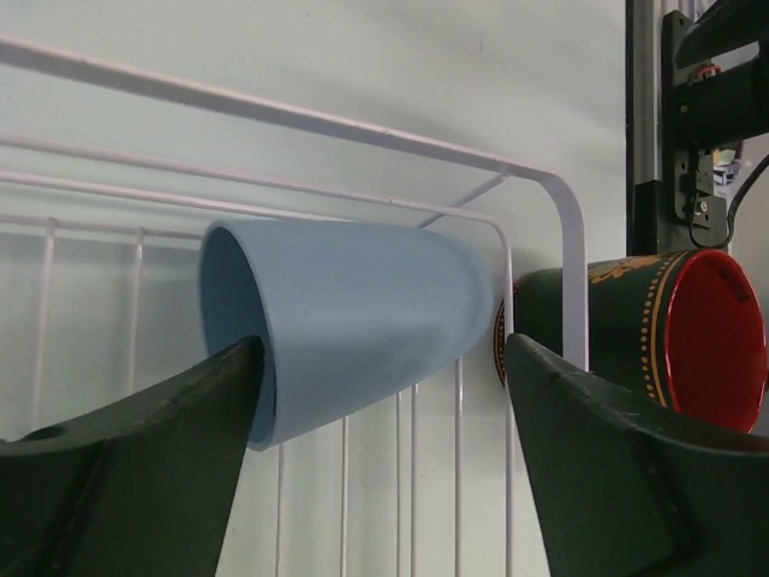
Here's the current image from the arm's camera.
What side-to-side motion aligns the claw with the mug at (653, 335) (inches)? 5.0 in to the right.
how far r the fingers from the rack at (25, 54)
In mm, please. 113 mm.
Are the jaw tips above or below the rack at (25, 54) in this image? Below.
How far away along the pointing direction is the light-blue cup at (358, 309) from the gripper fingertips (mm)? 12 mm.
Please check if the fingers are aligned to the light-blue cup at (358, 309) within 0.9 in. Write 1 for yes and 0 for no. 1
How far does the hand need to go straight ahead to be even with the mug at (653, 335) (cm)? 4.1 cm.
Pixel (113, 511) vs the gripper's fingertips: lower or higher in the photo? Lower.
